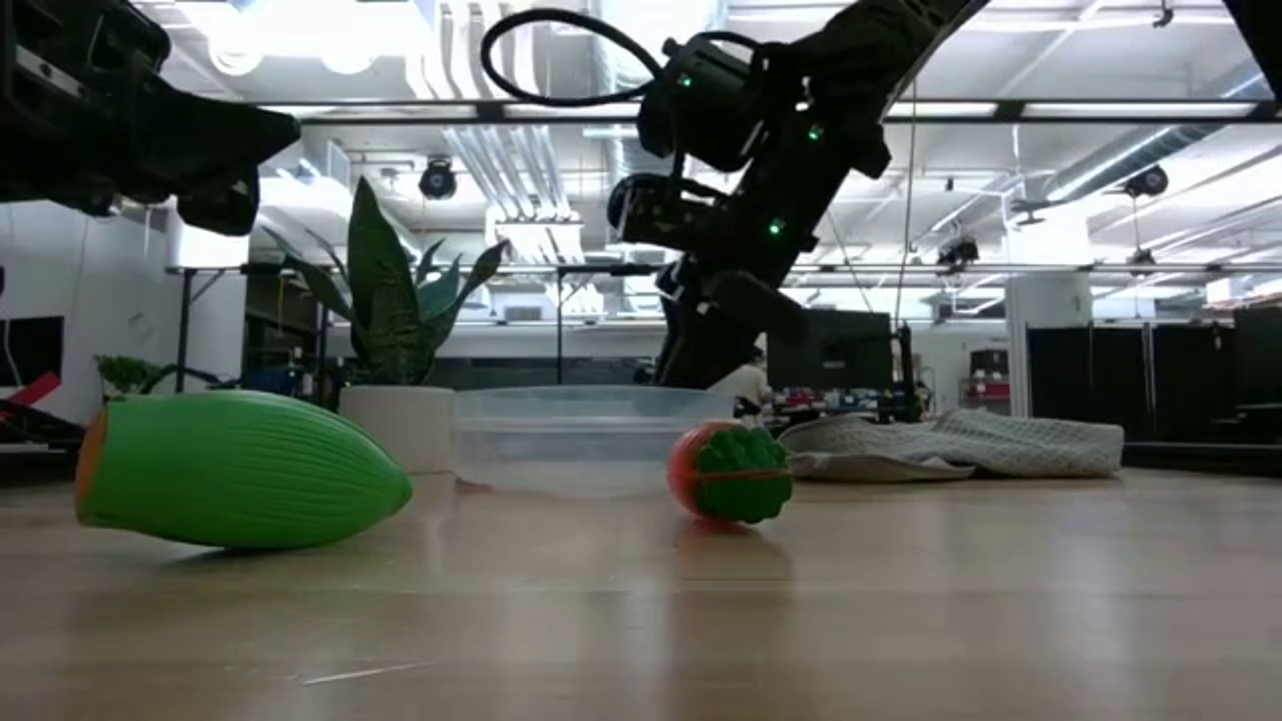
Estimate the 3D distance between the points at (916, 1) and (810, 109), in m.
0.084
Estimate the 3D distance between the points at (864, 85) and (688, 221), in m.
0.133
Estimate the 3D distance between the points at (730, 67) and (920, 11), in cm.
11.5
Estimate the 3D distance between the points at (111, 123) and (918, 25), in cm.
44.7
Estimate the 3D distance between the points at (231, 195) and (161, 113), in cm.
10.3
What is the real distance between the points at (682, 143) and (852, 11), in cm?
12.5
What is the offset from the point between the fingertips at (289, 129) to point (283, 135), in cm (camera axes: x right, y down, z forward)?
-0.1, 0.5, -0.5
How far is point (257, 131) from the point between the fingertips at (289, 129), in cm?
1.7
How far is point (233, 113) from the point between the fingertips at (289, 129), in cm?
2.8
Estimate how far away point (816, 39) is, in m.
0.377
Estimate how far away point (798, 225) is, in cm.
39.5
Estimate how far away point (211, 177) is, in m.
0.379
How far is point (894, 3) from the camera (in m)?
0.389
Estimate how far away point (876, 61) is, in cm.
37.7
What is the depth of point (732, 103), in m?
0.395
